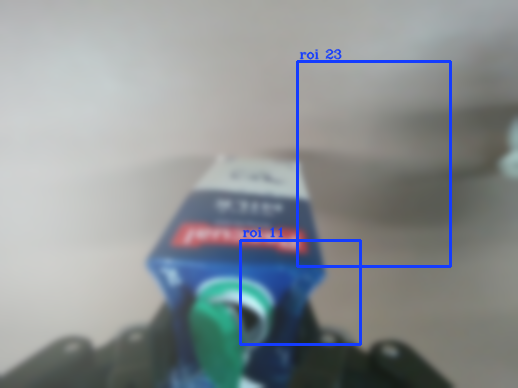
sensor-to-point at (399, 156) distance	41.1 centimetres
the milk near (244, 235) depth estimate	13.6 centimetres
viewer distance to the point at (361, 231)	43.8 centimetres
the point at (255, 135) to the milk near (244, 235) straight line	28.0 centimetres
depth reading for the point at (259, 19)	36.6 centimetres
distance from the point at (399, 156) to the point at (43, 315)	53.1 centimetres
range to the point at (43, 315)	47.0 centimetres
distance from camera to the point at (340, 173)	41.6 centimetres
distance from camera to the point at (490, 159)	41.2 centimetres
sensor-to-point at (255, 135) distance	40.1 centimetres
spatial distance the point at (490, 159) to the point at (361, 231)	18.2 centimetres
